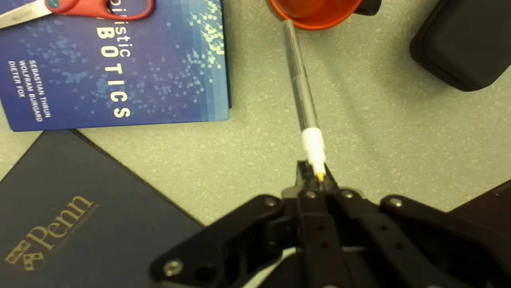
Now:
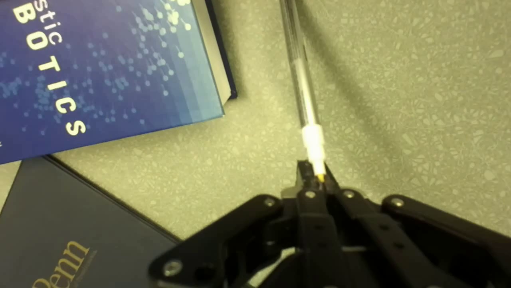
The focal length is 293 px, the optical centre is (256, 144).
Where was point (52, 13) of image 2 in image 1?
[128, 38]
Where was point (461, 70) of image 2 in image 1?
[351, 113]
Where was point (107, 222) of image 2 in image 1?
[113, 182]
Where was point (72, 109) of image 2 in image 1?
[123, 99]
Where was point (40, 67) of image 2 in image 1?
[106, 68]
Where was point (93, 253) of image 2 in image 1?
[95, 206]
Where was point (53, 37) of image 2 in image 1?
[123, 52]
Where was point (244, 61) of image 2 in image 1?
[240, 87]
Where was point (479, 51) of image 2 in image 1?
[359, 105]
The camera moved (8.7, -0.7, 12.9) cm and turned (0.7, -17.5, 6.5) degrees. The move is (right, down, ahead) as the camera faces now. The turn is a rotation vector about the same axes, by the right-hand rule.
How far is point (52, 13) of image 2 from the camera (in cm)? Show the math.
Same point in image 1: (128, 38)
Lens distortion: small
Without the rotation = (128, 38) rotated by (-0.7, 17.5, -6.5) degrees = (215, 60)
Shift in x = 215 - 52 = 163 px
Pixels from centre = 215 - 256 = -41 px
Depth = (focal length × move right - pixels from centre × move ahead) / shift = (293 × 8.7 - (-41) × 12.9) / 163 = (2549.1 - (-528.9)) / 163 = 3078 / 163 = 18.9 cm
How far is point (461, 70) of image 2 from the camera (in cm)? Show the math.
Same point in image 1: (351, 113)
Lens distortion: small
Without the rotation = (351, 113) rotated by (-0.7, 17.5, -6.5) degrees = (459, 94)
Shift in y = 94 - 70 = 24 px
Pixels from centre = 94 - 144 = -50 px
Depth = (focal length × move down - pixels from centre × move ahead) / shift = (293 × (-0.7) - (-50) × 12.9) / 24 = (-205.1 - (-645)) / 24 = 439.9 / 24 = 18.3 cm
